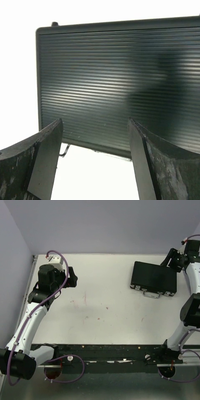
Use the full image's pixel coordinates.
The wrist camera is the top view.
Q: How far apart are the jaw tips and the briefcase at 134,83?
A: Approximately 4.4 inches
